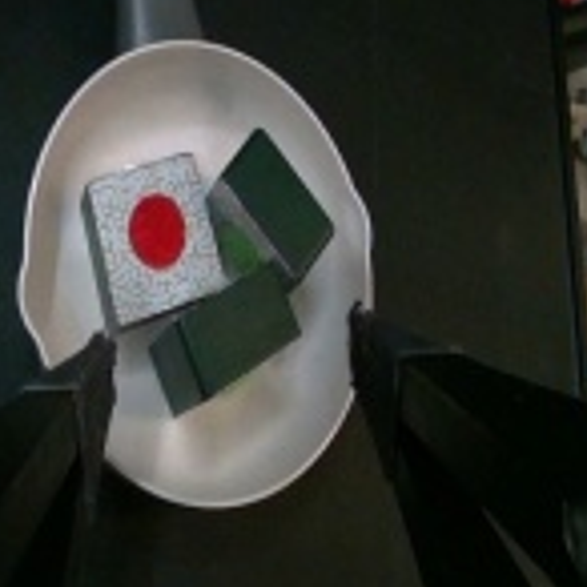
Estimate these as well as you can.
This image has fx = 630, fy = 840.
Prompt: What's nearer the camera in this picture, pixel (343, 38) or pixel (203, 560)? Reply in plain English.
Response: Pixel (203, 560).

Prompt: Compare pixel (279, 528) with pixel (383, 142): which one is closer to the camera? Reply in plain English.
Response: Closer: pixel (279, 528)

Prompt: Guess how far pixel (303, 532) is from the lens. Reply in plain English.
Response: That's 0.323 m.

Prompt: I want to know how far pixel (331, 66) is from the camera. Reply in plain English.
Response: About 0.379 m from the camera.

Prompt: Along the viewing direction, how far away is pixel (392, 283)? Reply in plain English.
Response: Maybe 0.374 m.

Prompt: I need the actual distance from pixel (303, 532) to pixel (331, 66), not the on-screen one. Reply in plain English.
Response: Close to 0.201 m.

